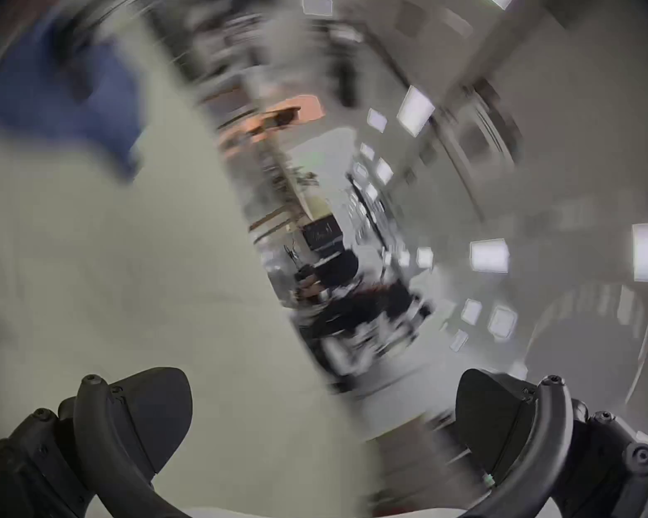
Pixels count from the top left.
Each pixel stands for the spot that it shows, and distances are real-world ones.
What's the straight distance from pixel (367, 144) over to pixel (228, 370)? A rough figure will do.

Approximately 8.0 metres

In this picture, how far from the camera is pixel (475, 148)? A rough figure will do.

Approximately 2.7 metres

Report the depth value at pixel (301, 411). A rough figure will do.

Approximately 0.6 metres

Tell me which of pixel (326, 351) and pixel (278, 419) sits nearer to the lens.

Pixel (278, 419)

